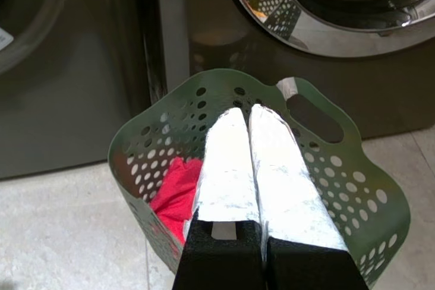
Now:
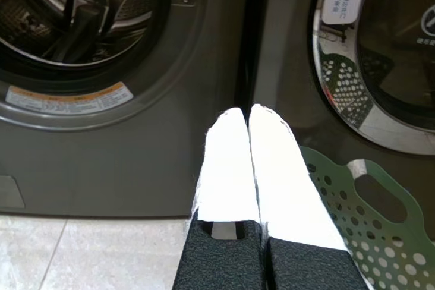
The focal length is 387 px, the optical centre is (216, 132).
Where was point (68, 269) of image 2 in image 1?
out of view
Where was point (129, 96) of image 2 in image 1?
[9, 38]
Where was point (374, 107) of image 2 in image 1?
[302, 11]
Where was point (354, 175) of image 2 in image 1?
[285, 95]
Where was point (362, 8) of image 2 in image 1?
out of view
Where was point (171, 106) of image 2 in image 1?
[63, 43]
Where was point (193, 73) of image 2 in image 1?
[78, 0]
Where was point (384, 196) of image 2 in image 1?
[320, 113]
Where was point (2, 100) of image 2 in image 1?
out of view
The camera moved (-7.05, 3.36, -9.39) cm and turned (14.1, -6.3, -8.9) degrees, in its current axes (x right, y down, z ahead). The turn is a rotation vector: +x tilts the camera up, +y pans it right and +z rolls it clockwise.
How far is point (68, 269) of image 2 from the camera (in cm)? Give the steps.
In image 1: out of view, so can't triangulate
Depth ≈ 80.9 cm
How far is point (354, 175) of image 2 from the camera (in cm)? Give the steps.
In image 1: (285, 95)
Lens distortion: small
With the camera's turn undone = (285, 95) rotated by (-14.1, 6.3, 8.9) degrees = (329, 206)
Shift in y = 206 − 175 = 31 px
Pixels from centre = 206 − 132 = 74 px
Depth = (focal length × move down − pixels from centre × move ahead) ÷ shift = (387 × 3.36 − 74 × (-9.39)) ÷ 31 = (1300.32 − (-694.86)) ÷ 31 = 1995.18 ÷ 31 = 64.4 cm
